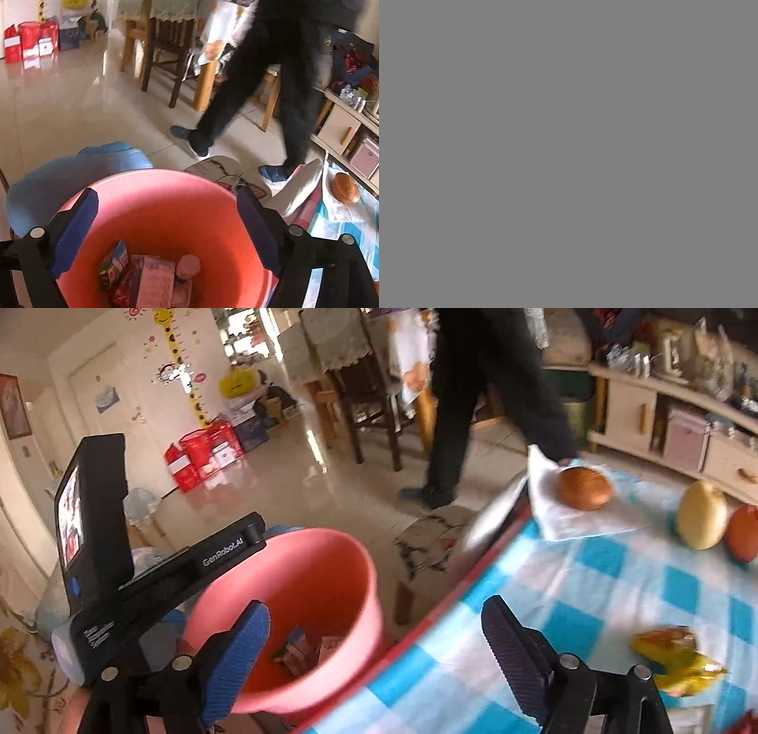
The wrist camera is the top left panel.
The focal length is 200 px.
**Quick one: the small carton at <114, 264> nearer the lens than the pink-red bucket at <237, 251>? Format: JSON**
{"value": false}

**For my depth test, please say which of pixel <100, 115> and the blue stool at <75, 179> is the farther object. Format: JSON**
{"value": "pixel <100, 115>"}

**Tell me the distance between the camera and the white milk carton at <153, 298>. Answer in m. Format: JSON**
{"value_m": 0.237}

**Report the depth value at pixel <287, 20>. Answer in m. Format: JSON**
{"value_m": 0.531}

